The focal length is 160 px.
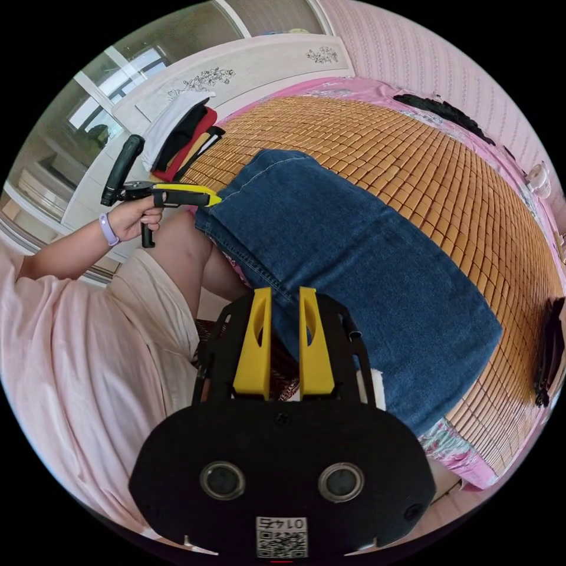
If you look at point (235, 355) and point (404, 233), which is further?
point (404, 233)

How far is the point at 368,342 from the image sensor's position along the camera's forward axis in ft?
0.61

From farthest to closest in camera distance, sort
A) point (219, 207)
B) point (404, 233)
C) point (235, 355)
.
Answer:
1. point (219, 207)
2. point (404, 233)
3. point (235, 355)

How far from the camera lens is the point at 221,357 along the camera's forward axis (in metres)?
0.07

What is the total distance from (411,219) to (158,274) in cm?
48.6

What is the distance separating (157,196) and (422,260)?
0.44m

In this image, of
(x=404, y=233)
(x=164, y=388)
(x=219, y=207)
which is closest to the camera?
(x=164, y=388)

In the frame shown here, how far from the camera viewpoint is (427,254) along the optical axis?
0.20 meters

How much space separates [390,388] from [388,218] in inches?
10.00

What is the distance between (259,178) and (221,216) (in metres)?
0.12

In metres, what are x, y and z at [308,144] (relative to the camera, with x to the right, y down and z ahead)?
(0.067, -0.393, 0.347)

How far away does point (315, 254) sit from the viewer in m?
0.24

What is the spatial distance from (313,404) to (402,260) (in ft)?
0.80

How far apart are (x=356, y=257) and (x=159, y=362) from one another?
312 millimetres

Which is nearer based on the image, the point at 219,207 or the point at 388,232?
the point at 388,232

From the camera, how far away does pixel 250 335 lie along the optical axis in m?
0.08

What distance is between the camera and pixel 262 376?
62mm

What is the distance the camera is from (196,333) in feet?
0.98

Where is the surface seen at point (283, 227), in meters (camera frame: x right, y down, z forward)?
(0.000, -0.103, 0.270)

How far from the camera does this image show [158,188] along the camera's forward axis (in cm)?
20.0

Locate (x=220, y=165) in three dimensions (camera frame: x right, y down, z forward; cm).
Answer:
(-20.7, -39.9, 42.7)

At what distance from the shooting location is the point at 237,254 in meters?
0.29

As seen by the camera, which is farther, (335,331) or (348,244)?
(348,244)
